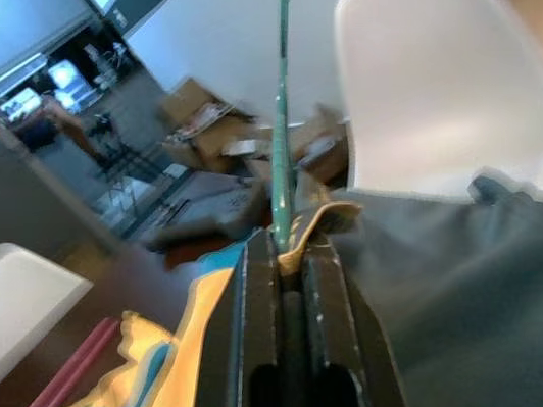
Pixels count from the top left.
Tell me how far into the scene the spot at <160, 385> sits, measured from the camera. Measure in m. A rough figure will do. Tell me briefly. Somewhere near 0.36 meters.
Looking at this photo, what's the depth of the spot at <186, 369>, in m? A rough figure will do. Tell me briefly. Roughly 0.36 meters.
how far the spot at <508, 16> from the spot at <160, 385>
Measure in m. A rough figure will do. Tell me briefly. Around 0.77 meters.
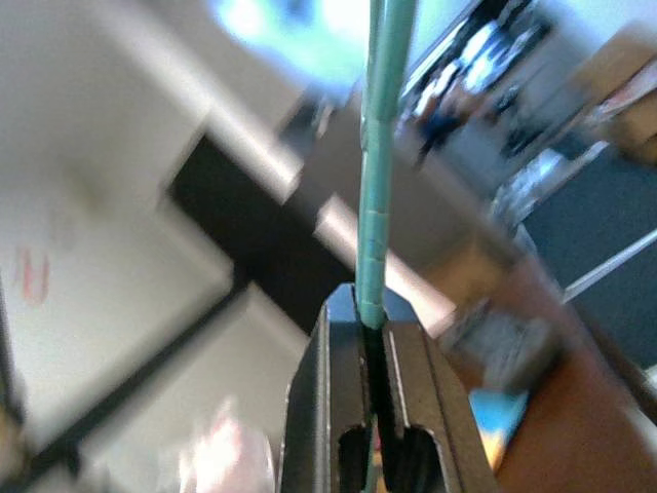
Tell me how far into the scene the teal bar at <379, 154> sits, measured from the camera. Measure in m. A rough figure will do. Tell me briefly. Somewhere near 0.08 meters.
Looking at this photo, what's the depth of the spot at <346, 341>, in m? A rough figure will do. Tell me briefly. Roughly 0.08 meters.
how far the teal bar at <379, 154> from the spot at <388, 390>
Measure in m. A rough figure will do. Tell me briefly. Around 0.04 meters.
